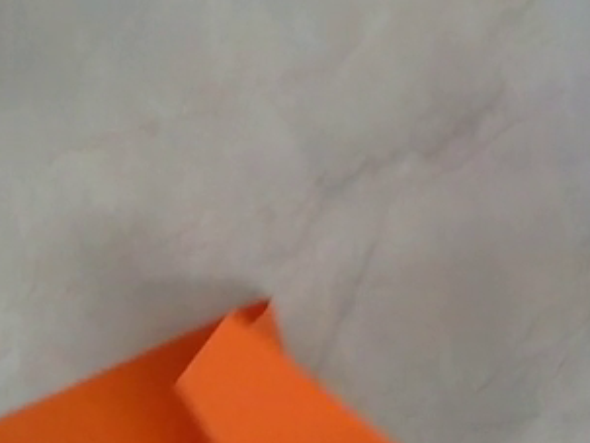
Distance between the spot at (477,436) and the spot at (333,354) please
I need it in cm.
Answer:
9.8cm.
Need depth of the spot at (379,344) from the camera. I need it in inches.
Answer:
11.2in.
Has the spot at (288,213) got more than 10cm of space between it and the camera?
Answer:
Yes.
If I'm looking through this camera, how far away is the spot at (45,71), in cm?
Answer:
20.7cm.
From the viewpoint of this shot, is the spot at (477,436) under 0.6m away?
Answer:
Yes.
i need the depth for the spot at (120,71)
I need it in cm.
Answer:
22.2cm.
